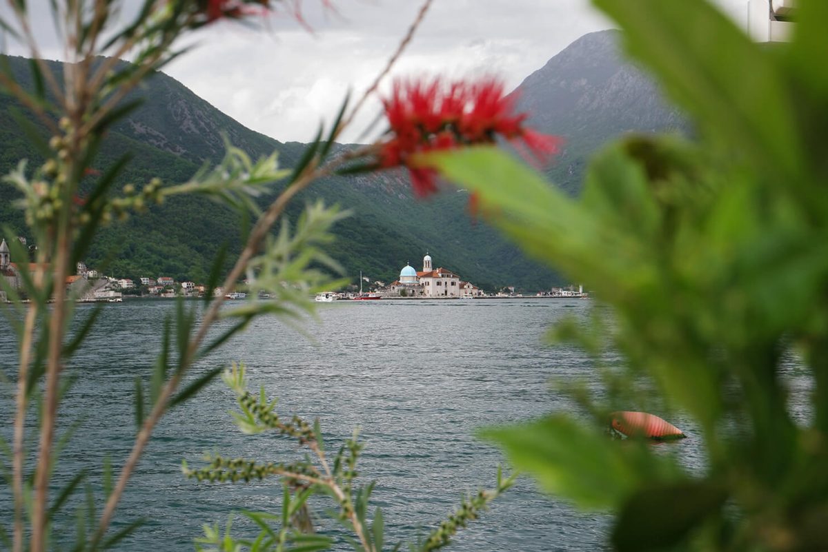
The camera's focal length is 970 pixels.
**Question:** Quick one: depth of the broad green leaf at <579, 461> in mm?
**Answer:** 593 millimetres.

